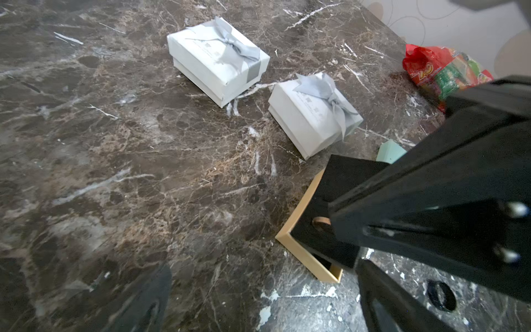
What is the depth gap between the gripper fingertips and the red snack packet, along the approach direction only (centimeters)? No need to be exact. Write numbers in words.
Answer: Thirty centimetres
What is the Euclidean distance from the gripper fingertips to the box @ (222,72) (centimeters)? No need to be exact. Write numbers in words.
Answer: Sixteen centimetres
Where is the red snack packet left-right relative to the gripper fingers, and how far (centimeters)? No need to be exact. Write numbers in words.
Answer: Right thirty-two centimetres
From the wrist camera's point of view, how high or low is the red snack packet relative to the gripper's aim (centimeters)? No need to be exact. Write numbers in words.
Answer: Up eight centimetres
